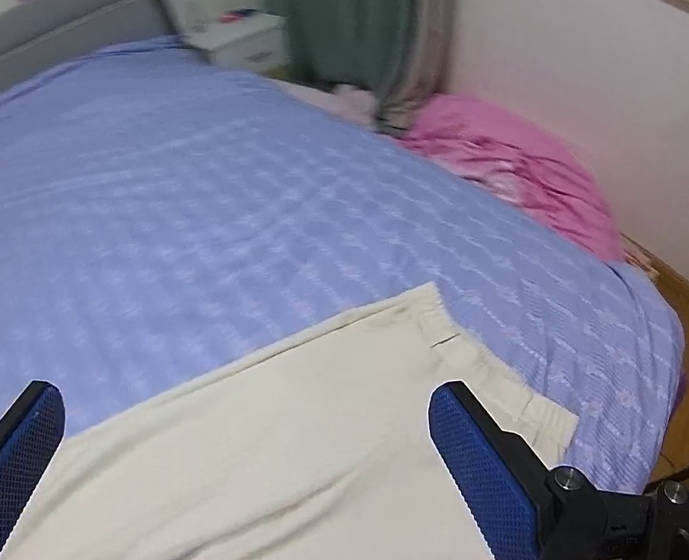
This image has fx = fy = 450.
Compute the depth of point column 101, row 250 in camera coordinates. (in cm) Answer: 71 centimetres
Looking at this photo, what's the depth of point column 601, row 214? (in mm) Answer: 1256 millimetres
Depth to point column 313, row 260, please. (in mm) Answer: 689 millimetres
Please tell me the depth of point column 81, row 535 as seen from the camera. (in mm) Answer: 397 millimetres
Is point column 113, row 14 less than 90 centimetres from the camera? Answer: no
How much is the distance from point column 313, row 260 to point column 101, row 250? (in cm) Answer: 39 centimetres
